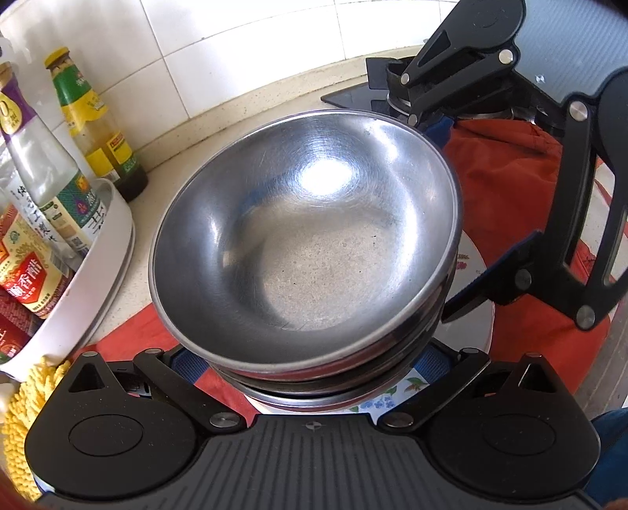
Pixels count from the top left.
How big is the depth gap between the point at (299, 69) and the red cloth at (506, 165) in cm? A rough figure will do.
21
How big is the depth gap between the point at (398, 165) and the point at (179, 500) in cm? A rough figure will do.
8
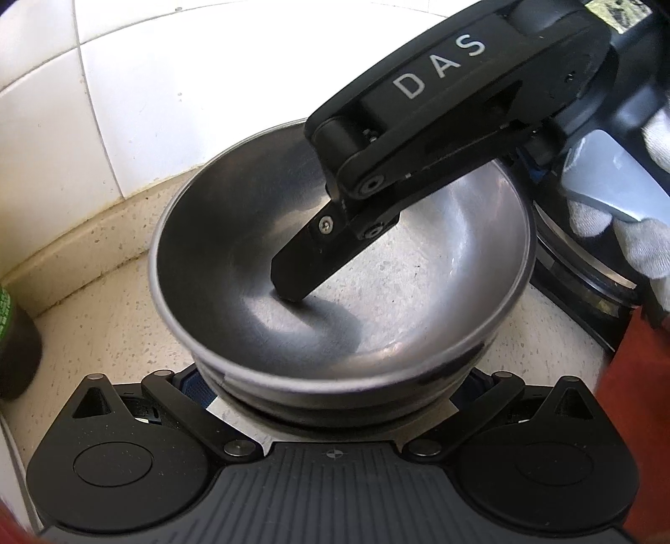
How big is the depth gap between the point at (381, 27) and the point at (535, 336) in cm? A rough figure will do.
7
